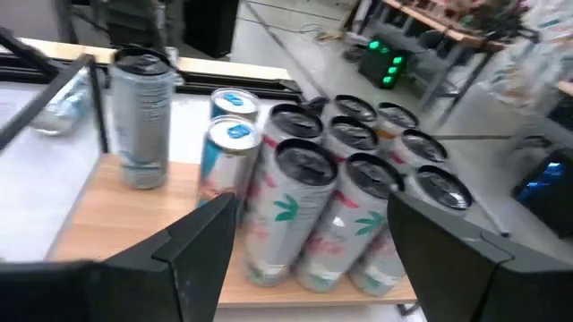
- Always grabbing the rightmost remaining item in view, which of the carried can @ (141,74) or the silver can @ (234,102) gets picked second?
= the carried can
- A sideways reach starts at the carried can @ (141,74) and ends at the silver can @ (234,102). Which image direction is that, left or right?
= right
